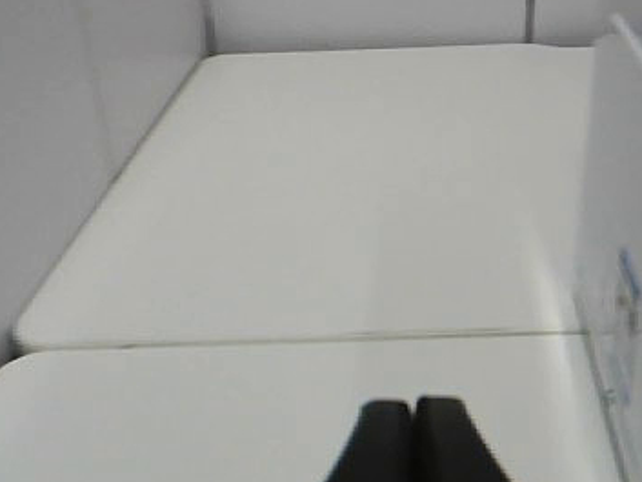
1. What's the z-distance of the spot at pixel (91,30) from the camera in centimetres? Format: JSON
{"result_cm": 73.7}
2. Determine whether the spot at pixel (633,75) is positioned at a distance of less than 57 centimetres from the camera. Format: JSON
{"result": true}
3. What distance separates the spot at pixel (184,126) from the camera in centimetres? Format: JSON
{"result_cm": 91.3}
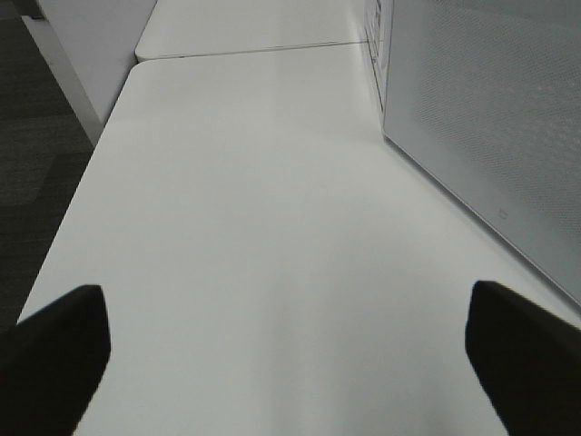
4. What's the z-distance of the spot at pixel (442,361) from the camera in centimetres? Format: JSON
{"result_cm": 35.2}
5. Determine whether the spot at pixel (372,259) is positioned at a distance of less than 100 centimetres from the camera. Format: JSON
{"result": true}
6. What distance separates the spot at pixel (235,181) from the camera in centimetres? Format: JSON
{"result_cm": 51.1}
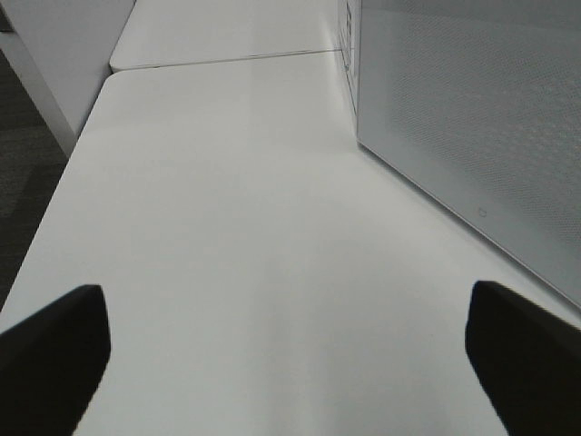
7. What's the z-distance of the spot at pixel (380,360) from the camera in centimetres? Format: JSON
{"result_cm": 36.0}
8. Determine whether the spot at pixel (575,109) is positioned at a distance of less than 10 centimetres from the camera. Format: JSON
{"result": false}
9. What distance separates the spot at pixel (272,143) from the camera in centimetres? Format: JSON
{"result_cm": 55.3}
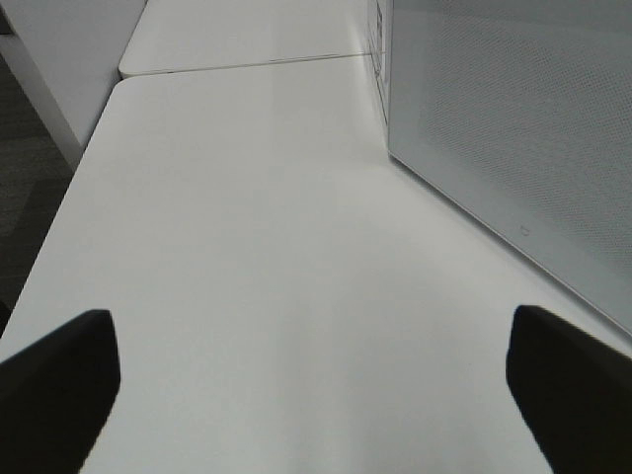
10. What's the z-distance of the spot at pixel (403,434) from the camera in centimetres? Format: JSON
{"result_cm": 34.0}
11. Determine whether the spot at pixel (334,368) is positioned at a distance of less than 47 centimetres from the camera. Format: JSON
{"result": true}
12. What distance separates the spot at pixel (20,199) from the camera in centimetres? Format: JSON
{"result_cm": 148.9}
